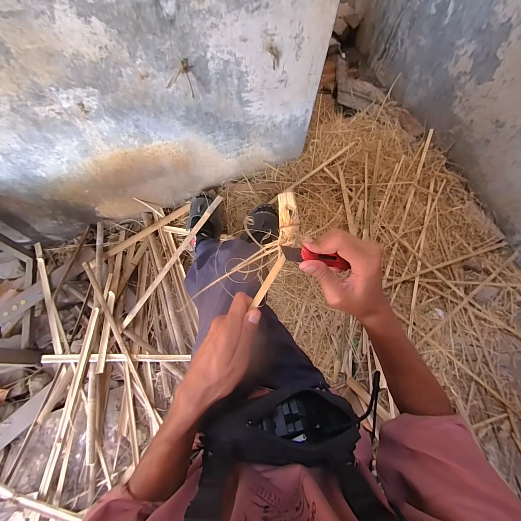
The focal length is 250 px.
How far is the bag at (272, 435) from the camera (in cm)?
39.1
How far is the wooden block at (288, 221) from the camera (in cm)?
29.7
